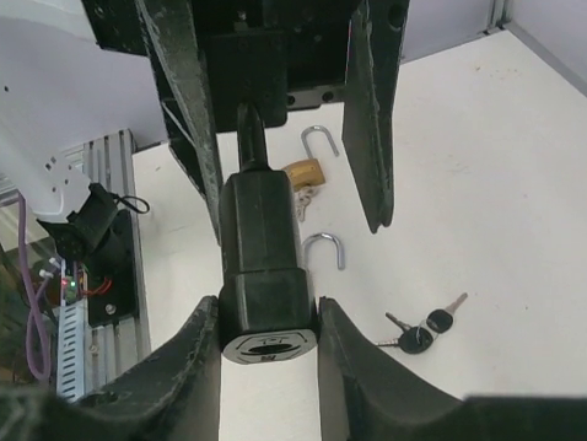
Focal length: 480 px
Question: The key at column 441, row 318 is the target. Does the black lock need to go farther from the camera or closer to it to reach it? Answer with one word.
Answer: Farther.

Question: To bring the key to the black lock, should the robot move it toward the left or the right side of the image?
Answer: Left.

